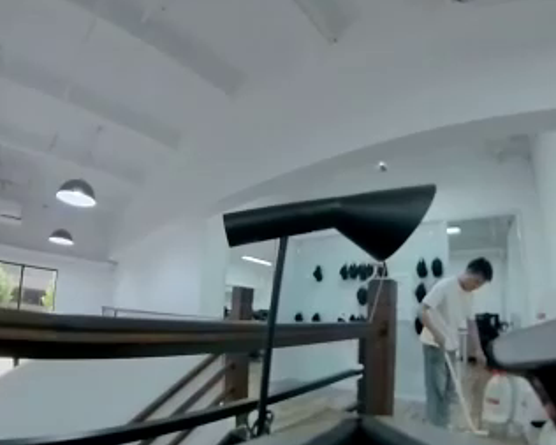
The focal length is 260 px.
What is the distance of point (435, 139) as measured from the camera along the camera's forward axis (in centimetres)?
165.9

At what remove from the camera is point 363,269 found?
3.71 m

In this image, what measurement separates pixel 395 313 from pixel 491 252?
3.87m

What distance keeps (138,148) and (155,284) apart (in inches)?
89.28

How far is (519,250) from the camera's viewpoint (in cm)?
249.9

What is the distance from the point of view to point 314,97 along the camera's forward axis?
2.52 metres

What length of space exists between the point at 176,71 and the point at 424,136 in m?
3.10

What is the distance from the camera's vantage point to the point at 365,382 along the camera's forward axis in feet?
4.01

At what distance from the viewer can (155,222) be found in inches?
169.75

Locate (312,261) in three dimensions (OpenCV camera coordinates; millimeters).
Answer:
(558, 632, 4376)

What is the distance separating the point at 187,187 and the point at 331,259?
2373 millimetres

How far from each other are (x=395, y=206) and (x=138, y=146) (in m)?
5.05

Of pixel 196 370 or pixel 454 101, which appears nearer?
pixel 454 101

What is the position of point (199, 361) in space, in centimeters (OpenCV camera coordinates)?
(-73.5, 116.6, 214.4)

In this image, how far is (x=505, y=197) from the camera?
275.2 cm

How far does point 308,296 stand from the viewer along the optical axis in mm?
4209

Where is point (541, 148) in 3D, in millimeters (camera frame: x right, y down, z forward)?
(2908, -1075, 2185)

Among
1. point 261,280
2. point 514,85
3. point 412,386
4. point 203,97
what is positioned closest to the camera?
point 514,85

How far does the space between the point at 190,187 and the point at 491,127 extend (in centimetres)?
343.8

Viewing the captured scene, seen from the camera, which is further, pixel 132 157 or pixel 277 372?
pixel 132 157

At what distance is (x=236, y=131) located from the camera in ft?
10.84

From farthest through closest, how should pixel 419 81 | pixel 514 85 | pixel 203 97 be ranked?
pixel 203 97 → pixel 419 81 → pixel 514 85

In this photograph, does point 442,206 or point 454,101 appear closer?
point 454,101
